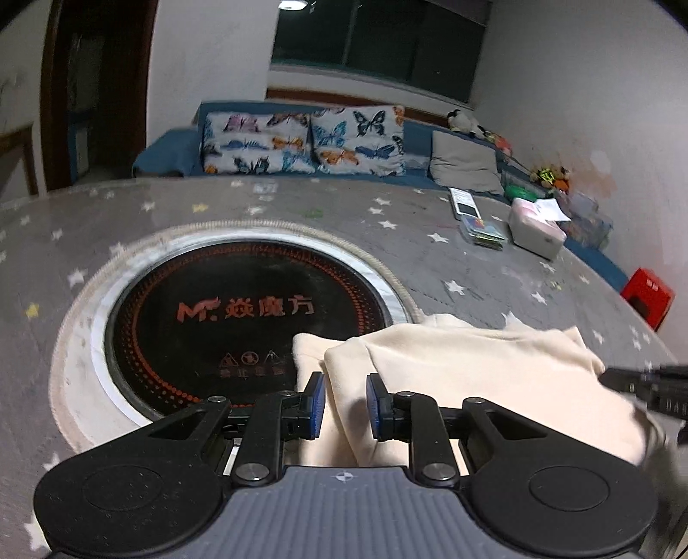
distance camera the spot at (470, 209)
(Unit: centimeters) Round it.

53 centimeters, roughly.

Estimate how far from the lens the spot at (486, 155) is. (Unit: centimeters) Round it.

The camera is 216 centimeters from the spot at (486, 155).

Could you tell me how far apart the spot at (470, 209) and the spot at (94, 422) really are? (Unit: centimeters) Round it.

Around 59 centimeters.

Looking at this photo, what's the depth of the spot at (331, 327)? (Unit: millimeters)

Looks like 254 millimeters.

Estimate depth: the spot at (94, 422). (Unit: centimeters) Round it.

It's roughly 14 centimeters from the lens.

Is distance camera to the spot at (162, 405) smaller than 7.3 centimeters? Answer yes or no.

no

